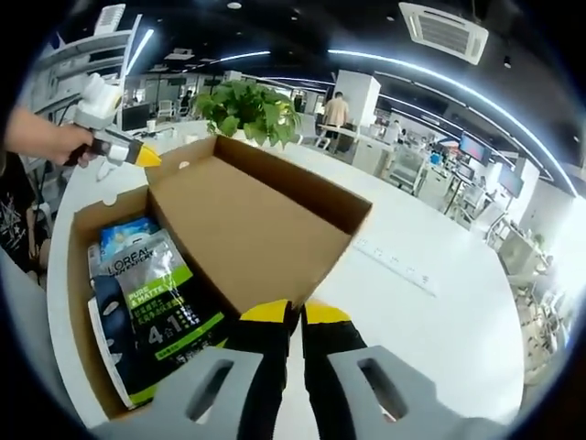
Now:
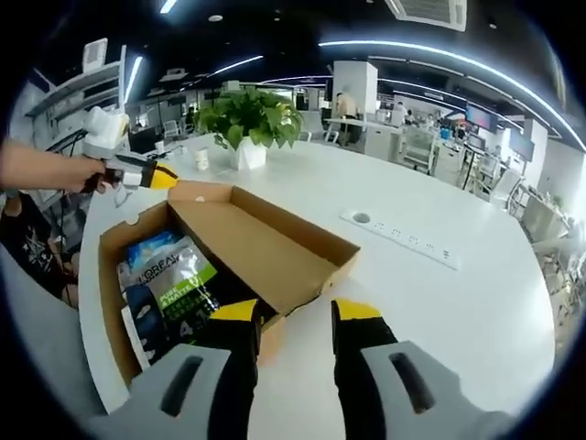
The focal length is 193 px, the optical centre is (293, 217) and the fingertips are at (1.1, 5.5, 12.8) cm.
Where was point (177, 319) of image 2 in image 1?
[146, 323]
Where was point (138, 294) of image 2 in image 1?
[107, 287]
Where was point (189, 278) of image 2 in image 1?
[163, 277]
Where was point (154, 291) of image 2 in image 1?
[123, 287]
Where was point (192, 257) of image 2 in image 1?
[167, 253]
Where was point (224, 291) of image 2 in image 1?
[197, 299]
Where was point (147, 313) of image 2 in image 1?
[115, 310]
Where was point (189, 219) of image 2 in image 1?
[168, 209]
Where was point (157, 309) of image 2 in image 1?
[125, 308]
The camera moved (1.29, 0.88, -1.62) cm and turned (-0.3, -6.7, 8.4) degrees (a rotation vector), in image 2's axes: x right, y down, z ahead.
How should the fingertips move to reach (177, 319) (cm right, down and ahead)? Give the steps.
Same point in image 1: (146, 323)
Lens distortion: too large to triangulate
Depth by eye ≈ 13.8 cm
Right of the camera ≈ -10.9 cm
Down from the camera ≈ 9.6 cm
Offset = (right, down, depth) - fingertips = (-10.9, 9.6, 13.8) - (1.1, 5.5, 12.8) = (-12.0, 4.1, 1.0) cm
Would the fingertips close on that exact spot? no
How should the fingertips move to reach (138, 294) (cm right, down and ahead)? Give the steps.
Same point in image 1: (107, 287)
Lens distortion: too large to triangulate
Depth by eye ≈ 15.3 cm
Right of the camera ≈ -17.6 cm
Down from the camera ≈ 8.8 cm
Offset = (right, down, depth) - fingertips = (-17.6, 8.8, 15.3) - (1.1, 5.5, 12.8) = (-18.7, 3.3, 2.5) cm
Would the fingertips close on that exact spot? no
